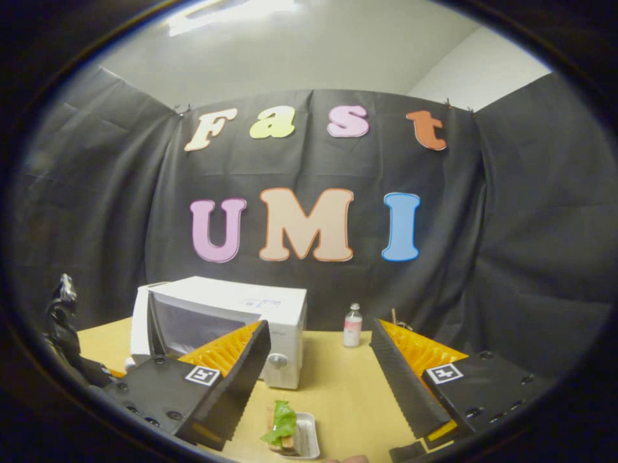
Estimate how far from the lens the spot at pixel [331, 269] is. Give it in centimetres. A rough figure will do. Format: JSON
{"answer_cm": 77}
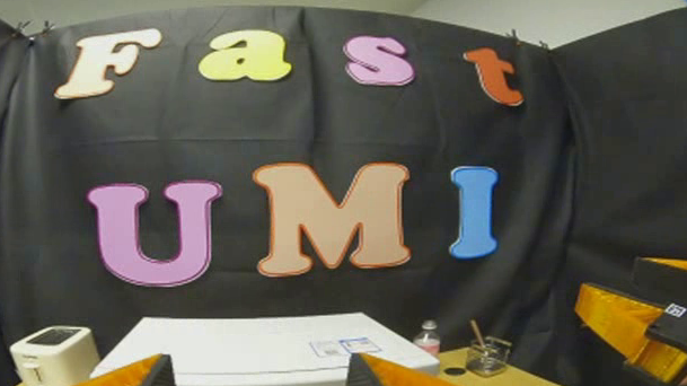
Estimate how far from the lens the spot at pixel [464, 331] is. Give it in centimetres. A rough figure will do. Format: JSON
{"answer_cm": 69}
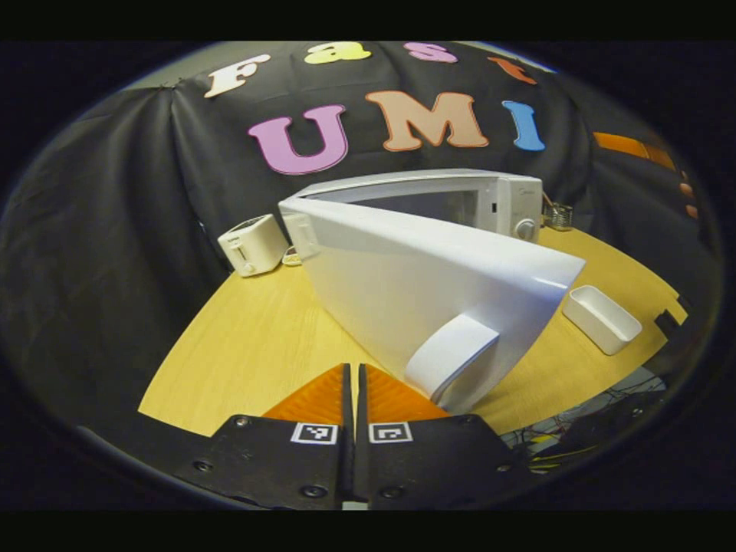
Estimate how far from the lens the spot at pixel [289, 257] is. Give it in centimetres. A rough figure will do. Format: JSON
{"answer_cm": 67}
